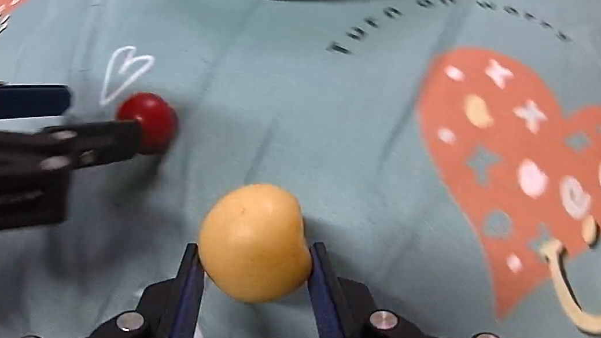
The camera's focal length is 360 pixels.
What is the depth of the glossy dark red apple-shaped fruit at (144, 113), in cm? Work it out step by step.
Actual span ≈ 3.3 cm
Edge pixels: (131, 95), (168, 147)
Span in the image = √((168 − 131)² + (147 − 95)²) = 64 px
Distance = focal length × actual span ÷ span in the image = 360 × 3.3 ÷ 64 = 18.6 cm
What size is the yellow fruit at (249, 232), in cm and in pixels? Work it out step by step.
Actual span ≈ 3.6 cm
Edge pixels: (241, 188), (263, 301)
Span in the image = √((263 − 241)² + (301 − 188)²) = 115 px
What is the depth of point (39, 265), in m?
0.169
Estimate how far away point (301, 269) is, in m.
0.102
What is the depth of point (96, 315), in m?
0.151
